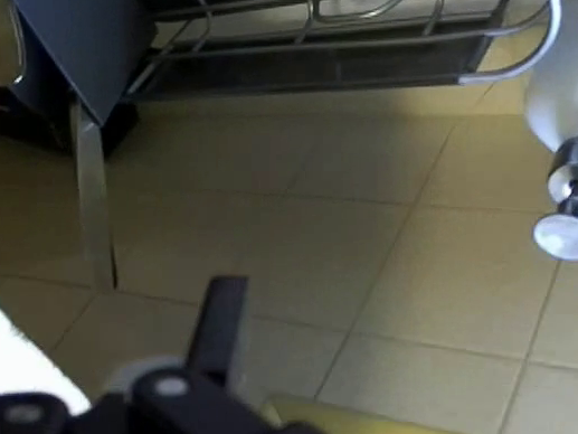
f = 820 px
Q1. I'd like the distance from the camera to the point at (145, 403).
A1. Its depth is about 11.2 cm.

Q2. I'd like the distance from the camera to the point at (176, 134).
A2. Its depth is about 73.8 cm.

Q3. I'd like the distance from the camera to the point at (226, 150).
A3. Its depth is about 68.8 cm.

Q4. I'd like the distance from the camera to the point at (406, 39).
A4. Its depth is about 45.9 cm.

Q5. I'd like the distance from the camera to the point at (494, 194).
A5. Its depth is about 53.2 cm.

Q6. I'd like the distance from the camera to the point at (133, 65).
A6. Its depth is about 57.1 cm.

